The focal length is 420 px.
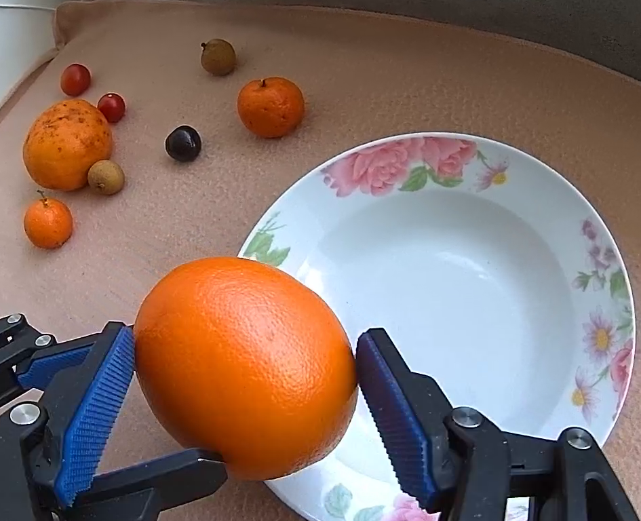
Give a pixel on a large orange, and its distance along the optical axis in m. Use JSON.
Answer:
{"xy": [245, 367], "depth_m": 0.100}

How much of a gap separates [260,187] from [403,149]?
89 mm

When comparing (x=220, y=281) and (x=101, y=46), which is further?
(x=101, y=46)

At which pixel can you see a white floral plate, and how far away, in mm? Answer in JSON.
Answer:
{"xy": [462, 245], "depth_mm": 193}

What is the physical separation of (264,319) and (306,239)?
95 mm

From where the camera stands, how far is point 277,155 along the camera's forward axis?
0.247m

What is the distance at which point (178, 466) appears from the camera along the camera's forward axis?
3.58 inches

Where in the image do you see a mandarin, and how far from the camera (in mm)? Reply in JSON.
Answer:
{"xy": [270, 107], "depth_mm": 230}

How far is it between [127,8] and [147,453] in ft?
1.403

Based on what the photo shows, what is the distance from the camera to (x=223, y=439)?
101 millimetres

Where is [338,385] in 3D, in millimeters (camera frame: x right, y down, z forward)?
(6, 33, 110)

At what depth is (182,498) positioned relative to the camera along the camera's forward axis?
0.096 metres

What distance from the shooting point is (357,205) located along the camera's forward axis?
20.1 centimetres

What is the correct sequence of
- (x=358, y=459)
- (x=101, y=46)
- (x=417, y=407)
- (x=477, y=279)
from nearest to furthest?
(x=417, y=407) < (x=358, y=459) < (x=477, y=279) < (x=101, y=46)

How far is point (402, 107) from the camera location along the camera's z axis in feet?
0.789

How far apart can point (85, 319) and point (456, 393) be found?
208 millimetres

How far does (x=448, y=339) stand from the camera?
0.180 meters

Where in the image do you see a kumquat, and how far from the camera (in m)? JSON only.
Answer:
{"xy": [47, 223], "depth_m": 0.238}

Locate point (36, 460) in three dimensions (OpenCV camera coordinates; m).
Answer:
(-0.051, 0.040, 0.059)

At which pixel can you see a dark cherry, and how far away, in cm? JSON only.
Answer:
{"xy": [182, 143], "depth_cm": 25.2}

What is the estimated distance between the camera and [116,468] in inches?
7.09

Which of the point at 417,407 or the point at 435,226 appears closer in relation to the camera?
the point at 417,407
